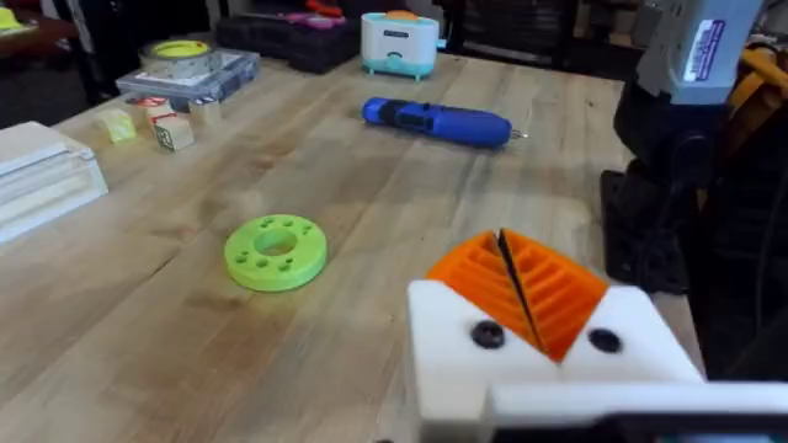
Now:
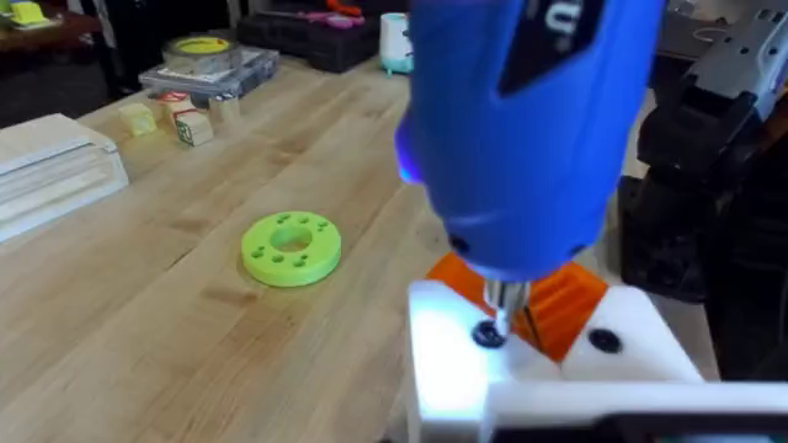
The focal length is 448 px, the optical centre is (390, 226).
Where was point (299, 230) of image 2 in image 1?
[284, 234]
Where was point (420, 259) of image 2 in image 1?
[406, 258]
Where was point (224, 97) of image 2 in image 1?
[204, 101]
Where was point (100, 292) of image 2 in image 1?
[80, 302]
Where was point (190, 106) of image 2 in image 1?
[169, 110]
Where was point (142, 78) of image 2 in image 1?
[119, 83]
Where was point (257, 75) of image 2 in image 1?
[238, 78]
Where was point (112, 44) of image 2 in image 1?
[90, 50]
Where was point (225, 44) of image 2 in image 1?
[204, 47]
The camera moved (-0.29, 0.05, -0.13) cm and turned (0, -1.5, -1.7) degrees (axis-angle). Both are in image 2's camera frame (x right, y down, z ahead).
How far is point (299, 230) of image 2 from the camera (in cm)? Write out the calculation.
Match in image 1: (284, 234)
Lens distortion: small
With the camera's turn undone = (284, 234) rotated by (0, 1.5, 1.7) degrees = (296, 231)
Disparity in x = 296 - 299 = -3 px, too small to triangulate
Depth by eye ≈ 42.0 cm
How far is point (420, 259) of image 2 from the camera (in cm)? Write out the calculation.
Match in image 1: (406, 258)
Lens distortion: small
With the camera's turn undone = (406, 258) rotated by (0, 1.5, 1.7) degrees = (417, 259)
Disparity in x = 417 - 420 = -3 px, too small to triangulate
Depth by eye ≈ 42.3 cm
